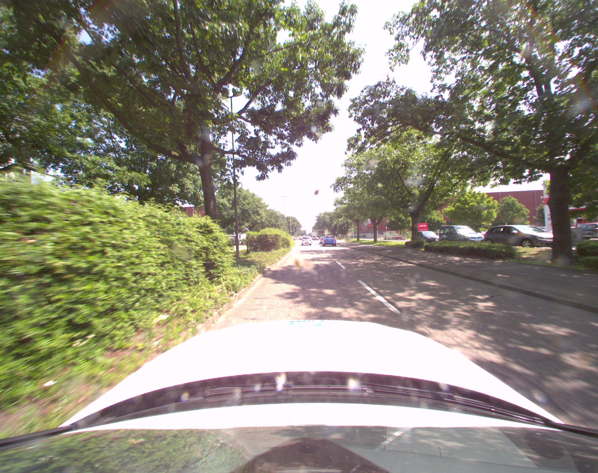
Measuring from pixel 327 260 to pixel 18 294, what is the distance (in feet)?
41.4

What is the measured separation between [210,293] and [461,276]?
8004mm

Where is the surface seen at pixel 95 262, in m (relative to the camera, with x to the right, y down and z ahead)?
(-2.31, 0.30, 2.49)

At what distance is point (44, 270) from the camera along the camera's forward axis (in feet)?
7.20

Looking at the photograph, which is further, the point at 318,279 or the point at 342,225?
the point at 342,225

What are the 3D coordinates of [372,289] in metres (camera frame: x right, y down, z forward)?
(1.91, 1.50, 6.21)

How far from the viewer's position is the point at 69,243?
2351 millimetres

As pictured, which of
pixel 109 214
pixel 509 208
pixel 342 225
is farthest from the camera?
pixel 342 225

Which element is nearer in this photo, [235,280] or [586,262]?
[235,280]

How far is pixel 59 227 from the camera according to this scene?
92.3 inches

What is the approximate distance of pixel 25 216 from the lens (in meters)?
2.25

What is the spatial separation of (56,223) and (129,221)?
79cm

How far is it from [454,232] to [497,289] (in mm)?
14816

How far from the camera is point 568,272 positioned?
6.72 m

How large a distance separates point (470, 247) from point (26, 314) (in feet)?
48.0

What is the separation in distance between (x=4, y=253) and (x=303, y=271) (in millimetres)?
8055

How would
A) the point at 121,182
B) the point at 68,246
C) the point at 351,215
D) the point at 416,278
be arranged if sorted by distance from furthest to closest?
the point at 351,215
the point at 121,182
the point at 416,278
the point at 68,246

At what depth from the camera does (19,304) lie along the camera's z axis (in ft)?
6.60

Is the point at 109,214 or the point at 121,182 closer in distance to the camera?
the point at 109,214

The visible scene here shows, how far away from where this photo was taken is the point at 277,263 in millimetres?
12343

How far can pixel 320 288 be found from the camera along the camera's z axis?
21.2ft

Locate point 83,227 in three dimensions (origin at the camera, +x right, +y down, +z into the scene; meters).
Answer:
(-2.49, -0.09, 2.54)

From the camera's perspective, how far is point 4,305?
1907mm
